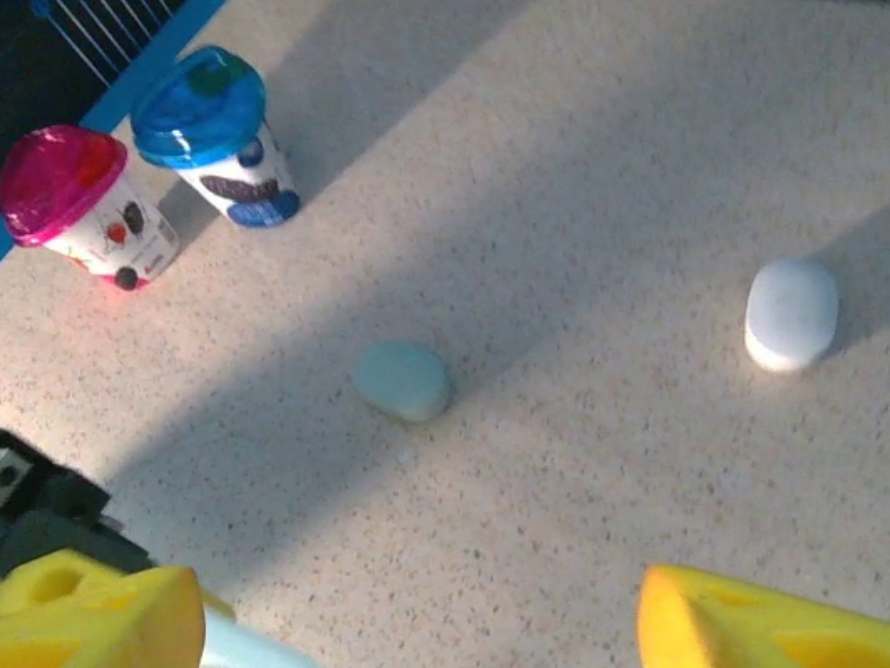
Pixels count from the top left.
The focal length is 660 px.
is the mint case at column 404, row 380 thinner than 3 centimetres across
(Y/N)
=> N
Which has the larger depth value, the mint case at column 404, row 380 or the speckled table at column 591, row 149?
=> the speckled table
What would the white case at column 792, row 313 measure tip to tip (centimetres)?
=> 6.1 centimetres
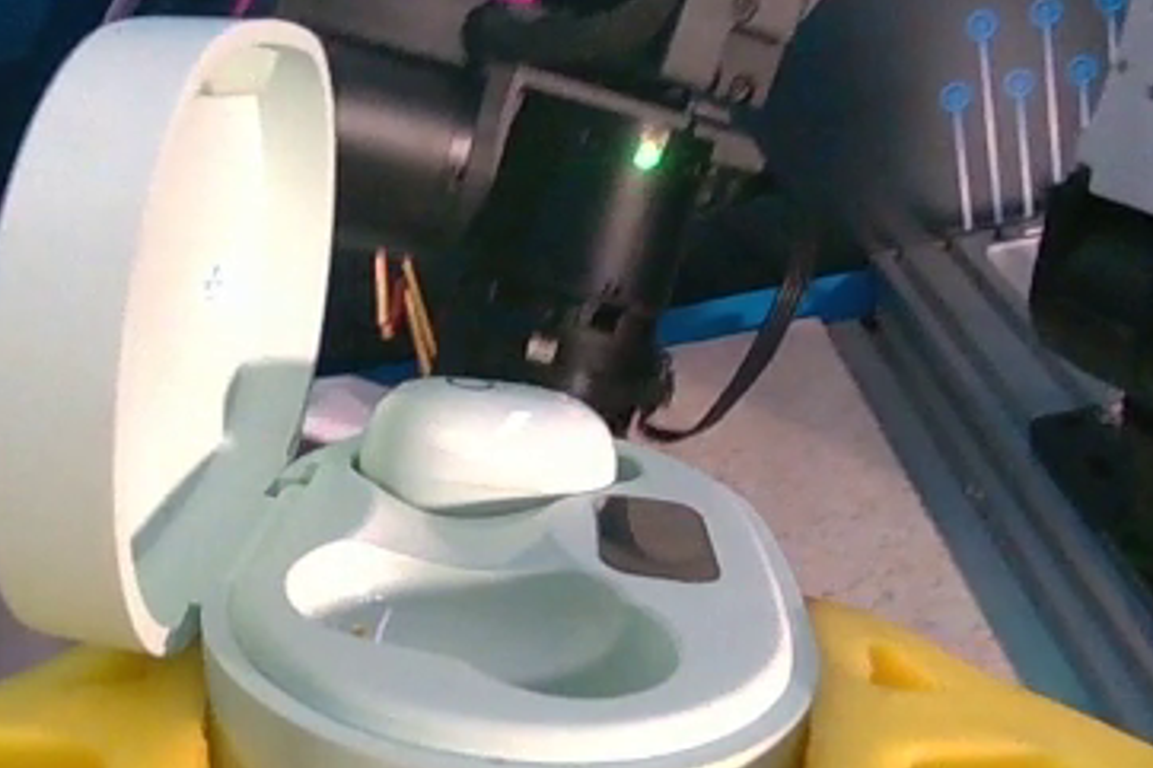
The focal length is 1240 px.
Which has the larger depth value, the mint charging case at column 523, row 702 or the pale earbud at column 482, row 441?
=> the pale earbud
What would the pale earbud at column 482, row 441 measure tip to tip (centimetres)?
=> 1.9 centimetres
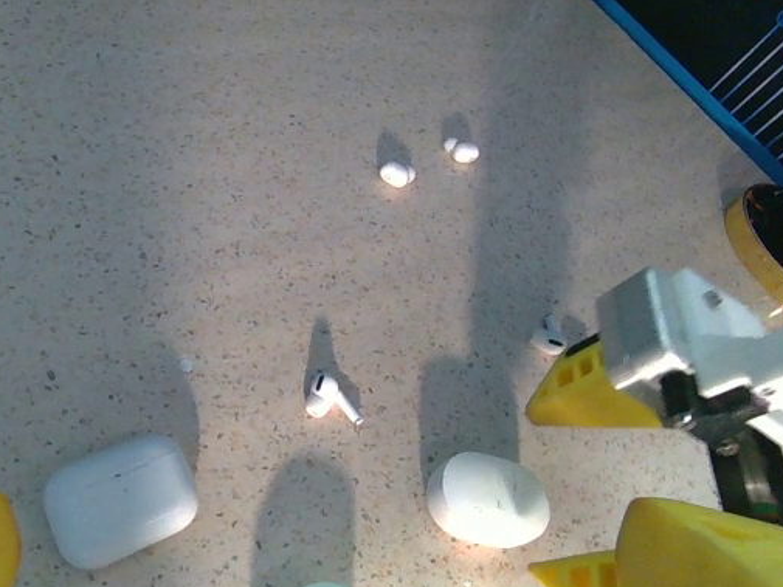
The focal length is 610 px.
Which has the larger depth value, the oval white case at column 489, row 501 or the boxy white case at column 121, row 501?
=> the oval white case
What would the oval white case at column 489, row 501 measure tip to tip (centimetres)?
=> 6.1 centimetres
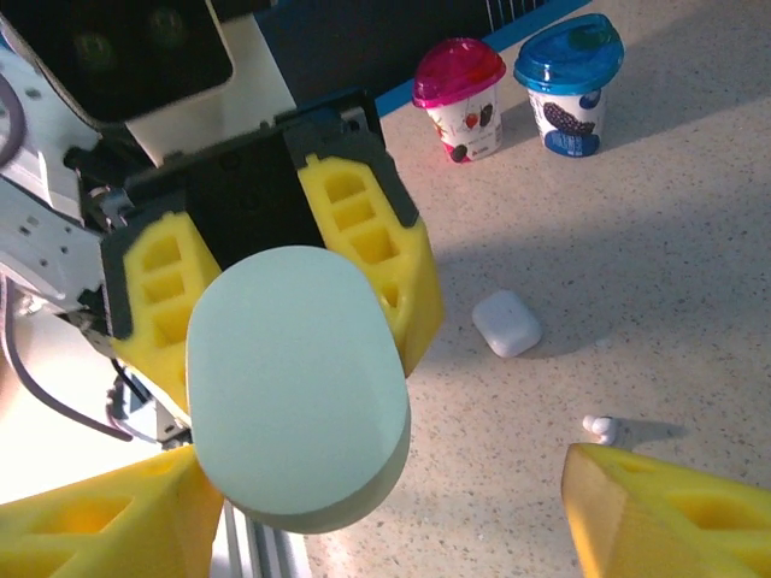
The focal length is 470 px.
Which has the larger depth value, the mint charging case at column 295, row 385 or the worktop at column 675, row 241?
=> the worktop
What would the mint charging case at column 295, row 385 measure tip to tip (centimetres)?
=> 5.8 centimetres
